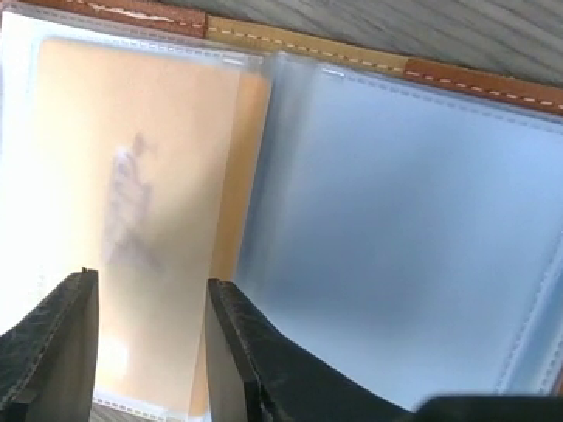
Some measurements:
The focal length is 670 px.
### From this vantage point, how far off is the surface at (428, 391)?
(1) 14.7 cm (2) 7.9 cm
1

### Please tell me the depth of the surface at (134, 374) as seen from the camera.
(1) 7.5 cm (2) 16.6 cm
2

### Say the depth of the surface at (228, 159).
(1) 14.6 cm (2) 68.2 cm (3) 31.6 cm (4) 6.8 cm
1

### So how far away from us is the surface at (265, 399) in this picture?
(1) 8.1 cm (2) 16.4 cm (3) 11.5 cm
1

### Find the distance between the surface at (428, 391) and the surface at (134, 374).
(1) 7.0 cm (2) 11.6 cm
1

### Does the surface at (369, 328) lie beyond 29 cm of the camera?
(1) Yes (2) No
2

